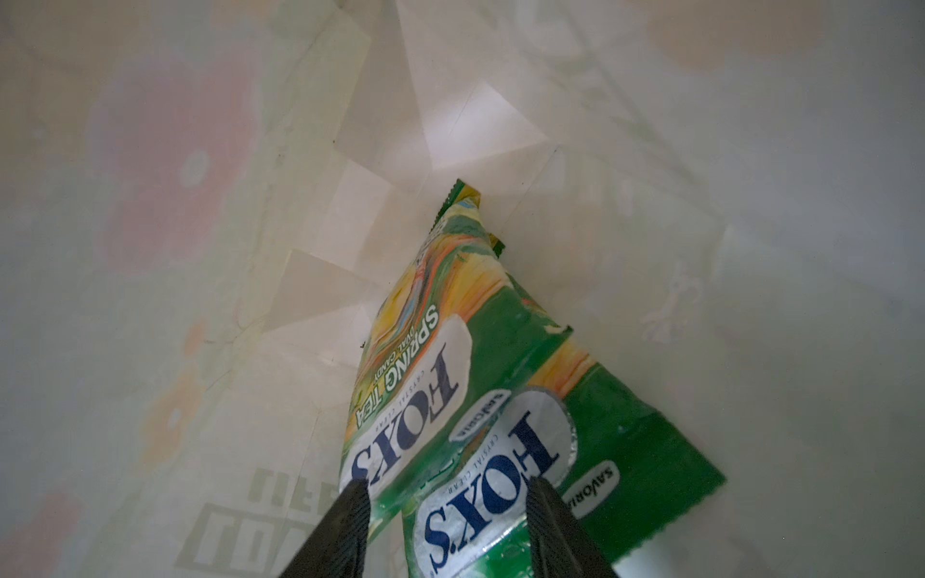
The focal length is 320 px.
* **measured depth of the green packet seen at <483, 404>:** 4 inches
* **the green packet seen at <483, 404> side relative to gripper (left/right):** right
